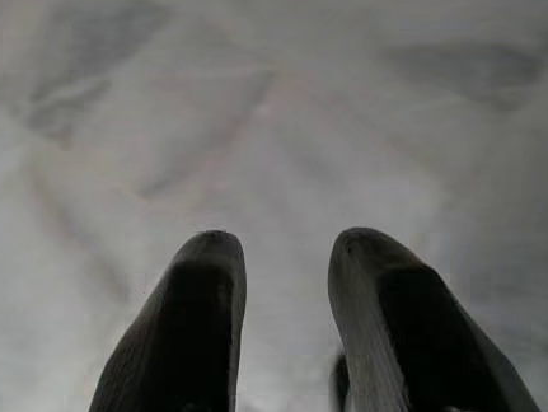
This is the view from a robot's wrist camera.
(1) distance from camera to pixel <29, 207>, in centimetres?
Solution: Approximately 75.7 cm.
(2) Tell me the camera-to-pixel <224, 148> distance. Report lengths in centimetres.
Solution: Roughly 71.8 cm from the viewpoint.
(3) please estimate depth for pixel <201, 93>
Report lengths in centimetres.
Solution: 74.8 cm.
